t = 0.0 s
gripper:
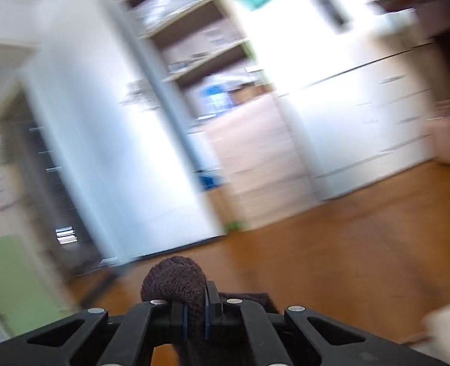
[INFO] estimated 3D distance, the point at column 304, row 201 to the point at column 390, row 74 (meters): 0.85
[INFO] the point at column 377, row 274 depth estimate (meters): 0.67
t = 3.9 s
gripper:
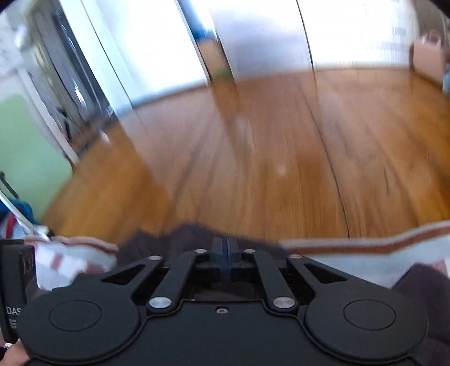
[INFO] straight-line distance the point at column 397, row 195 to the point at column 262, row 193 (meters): 0.28
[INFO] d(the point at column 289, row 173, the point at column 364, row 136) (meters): 0.24
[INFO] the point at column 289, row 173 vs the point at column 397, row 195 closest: point at column 397, row 195
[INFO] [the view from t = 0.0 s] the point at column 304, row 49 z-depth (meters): 1.35
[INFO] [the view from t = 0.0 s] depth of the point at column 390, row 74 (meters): 1.23
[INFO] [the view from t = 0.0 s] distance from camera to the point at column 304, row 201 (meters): 1.50
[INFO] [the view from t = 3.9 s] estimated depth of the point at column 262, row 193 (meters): 0.41
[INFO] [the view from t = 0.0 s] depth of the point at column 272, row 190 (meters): 1.54
